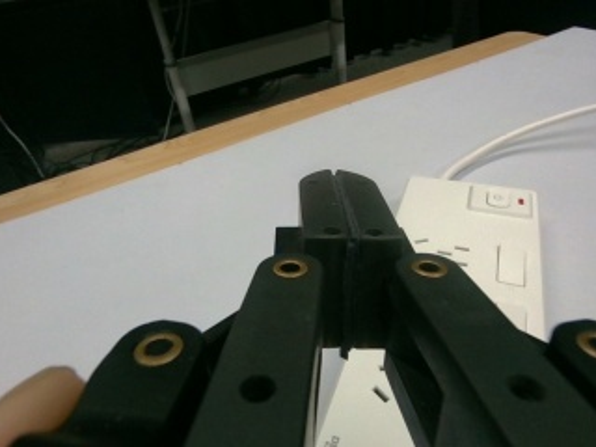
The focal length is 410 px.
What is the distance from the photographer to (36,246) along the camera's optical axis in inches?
13.01

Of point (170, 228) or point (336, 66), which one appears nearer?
point (170, 228)

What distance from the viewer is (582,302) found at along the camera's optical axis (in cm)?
22.6

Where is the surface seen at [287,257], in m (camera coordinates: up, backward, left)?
(-0.007, -0.082, 0.002)

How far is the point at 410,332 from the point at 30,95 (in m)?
2.279

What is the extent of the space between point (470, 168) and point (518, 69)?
24.3 centimetres

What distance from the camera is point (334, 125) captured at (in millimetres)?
434

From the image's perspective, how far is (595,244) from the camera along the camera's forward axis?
0.849 feet

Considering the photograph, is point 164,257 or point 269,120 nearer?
point 164,257

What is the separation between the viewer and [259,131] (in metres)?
0.472

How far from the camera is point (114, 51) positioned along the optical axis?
1.830 m

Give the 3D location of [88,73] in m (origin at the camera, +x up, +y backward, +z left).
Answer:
(0.689, -1.866, 0.962)

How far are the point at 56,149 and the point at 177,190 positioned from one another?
2.045 meters

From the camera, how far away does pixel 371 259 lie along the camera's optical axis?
0.279ft

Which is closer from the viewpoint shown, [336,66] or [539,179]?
[539,179]

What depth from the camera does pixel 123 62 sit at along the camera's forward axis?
73.30 inches

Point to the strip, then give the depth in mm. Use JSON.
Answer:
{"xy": [477, 261], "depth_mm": 230}

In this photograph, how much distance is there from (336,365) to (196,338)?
161mm
